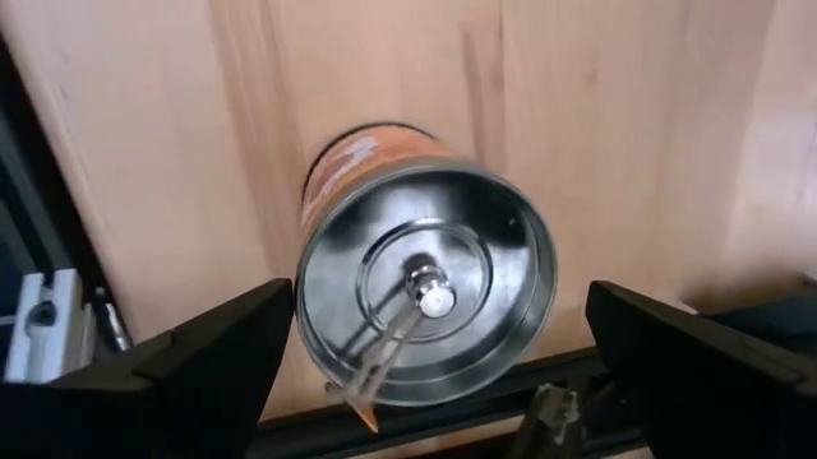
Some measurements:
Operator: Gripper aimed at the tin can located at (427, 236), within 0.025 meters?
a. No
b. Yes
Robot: b
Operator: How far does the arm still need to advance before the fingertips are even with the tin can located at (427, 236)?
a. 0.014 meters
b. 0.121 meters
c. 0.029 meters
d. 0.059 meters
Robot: a
